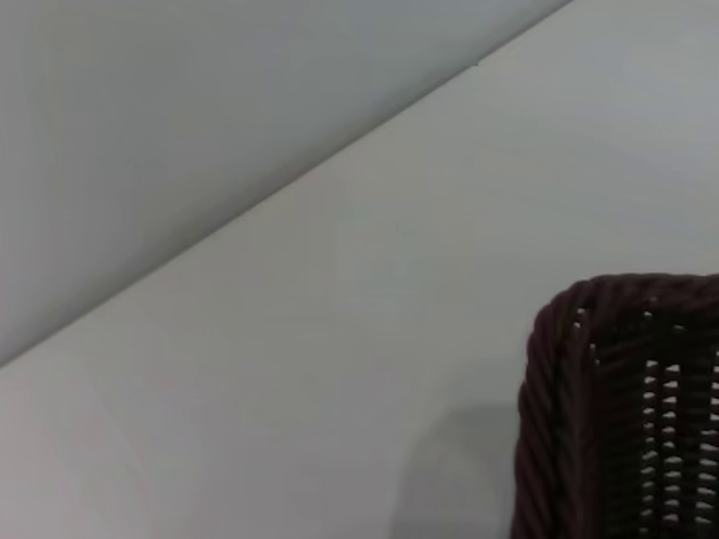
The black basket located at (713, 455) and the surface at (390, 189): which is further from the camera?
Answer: the surface at (390, 189)
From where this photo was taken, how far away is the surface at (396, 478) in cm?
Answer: roughly 38.7 centimetres
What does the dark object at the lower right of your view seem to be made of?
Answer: It seems to be made of woven wicker or a similar woven strand material.
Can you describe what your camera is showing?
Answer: A dark brown woven basket is partly visible at the lower right against a plain, pale surface, with a slanting edge and a greyer area at the upper left.
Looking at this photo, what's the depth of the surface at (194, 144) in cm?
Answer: roughly 46.5 centimetres
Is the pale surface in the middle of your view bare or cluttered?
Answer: The pale surface in the middle is bare.
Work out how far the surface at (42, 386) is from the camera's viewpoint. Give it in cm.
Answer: roughly 43.0 centimetres
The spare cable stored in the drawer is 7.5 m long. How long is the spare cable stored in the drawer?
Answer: 7.5 m
